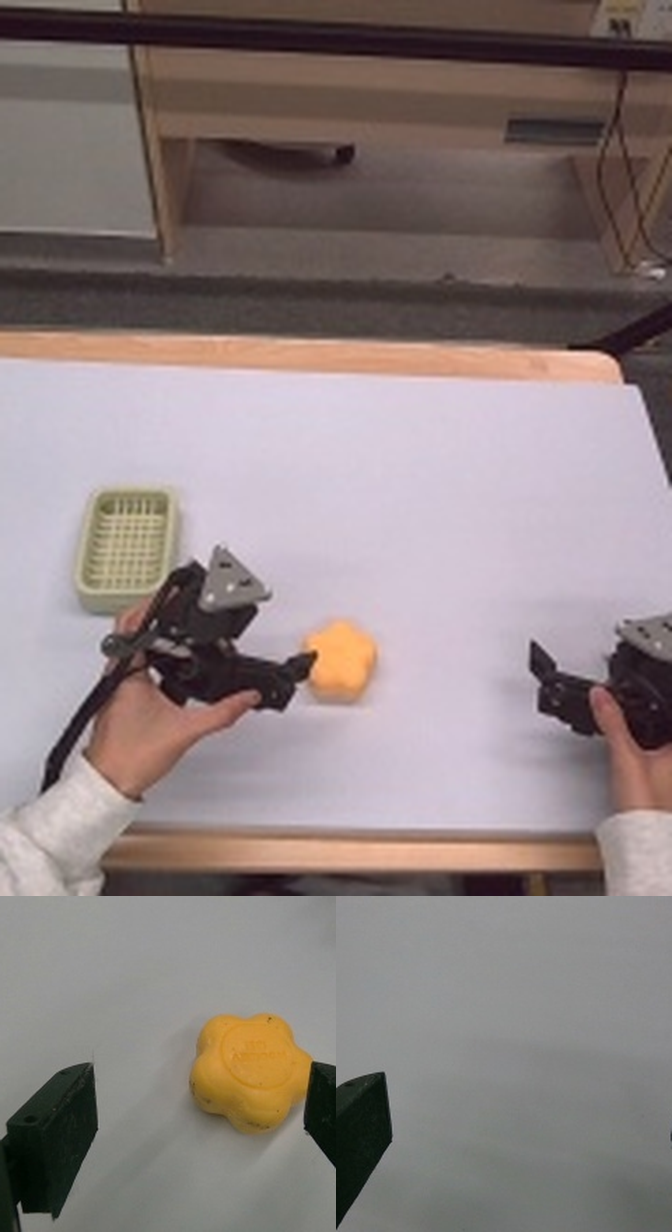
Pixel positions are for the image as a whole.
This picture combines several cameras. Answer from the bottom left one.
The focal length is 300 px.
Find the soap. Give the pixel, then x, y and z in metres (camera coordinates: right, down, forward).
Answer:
[251,1070], at (0.040, 0.003, 0.146)

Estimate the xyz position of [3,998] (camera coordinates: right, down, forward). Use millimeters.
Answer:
(-109, -43, 201)

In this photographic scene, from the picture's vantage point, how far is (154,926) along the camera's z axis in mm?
246

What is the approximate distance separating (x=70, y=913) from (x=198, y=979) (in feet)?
0.399

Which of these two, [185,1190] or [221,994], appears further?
[221,994]

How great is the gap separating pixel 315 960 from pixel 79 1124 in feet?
0.753

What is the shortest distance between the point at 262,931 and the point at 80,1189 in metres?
0.233

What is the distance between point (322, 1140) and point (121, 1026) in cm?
13.9

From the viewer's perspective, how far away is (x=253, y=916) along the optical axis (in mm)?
259

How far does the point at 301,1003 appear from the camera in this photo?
214mm

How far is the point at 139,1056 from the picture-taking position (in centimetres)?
18.6

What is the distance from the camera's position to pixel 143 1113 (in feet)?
0.551

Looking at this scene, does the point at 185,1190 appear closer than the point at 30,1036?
Yes

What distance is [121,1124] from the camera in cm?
16.4

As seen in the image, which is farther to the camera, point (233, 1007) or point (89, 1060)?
point (233, 1007)

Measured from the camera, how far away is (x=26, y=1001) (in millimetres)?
202

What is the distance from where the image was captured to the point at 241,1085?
14.2 centimetres

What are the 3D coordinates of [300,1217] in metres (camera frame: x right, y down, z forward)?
(0.064, 0.075, 0.147)
